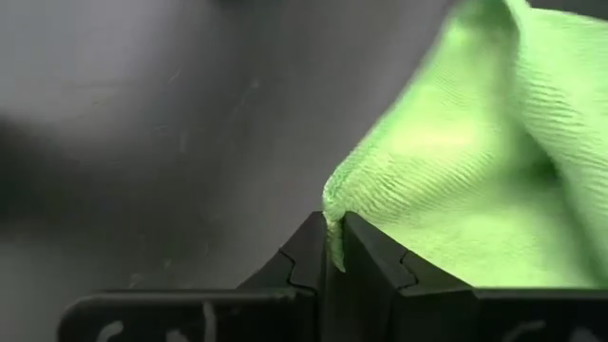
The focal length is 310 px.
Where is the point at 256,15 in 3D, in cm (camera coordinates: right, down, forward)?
(-3.6, -11.6, 22.4)

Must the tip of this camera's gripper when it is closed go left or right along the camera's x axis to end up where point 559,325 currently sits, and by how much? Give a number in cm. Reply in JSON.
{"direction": "right", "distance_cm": 2.0}

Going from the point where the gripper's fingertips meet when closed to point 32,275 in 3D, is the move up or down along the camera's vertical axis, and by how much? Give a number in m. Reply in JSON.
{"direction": "down", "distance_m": 0.037}

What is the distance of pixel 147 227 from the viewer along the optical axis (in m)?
0.173

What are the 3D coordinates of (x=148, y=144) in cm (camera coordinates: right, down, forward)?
(-9.9, -1.8, 19.2)

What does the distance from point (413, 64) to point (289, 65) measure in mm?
81

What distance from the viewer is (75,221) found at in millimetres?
178

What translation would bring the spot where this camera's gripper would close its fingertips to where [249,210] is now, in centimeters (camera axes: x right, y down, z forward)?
(-4.2, 0.1, 6.3)

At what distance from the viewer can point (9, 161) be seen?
19.6 cm

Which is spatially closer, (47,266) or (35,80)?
(47,266)

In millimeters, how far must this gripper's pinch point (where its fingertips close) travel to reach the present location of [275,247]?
64

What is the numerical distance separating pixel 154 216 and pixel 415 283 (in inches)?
6.25

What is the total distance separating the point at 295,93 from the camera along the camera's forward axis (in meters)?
0.197

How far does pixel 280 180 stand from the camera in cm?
17.8

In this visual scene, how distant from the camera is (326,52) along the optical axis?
207 mm

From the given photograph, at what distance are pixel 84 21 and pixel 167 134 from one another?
5.33 inches

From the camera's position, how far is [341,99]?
193 millimetres

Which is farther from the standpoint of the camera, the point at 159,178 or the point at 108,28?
the point at 108,28

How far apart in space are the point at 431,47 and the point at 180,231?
0.194 metres

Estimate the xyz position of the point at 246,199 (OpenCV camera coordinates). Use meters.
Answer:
(-0.034, 0.015, 0.175)

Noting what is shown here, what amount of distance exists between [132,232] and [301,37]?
0.539ft

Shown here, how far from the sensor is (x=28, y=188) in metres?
0.188

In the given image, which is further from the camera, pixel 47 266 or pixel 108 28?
pixel 108 28

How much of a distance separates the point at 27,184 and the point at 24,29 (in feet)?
0.456

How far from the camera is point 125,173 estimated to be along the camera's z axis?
0.186 m
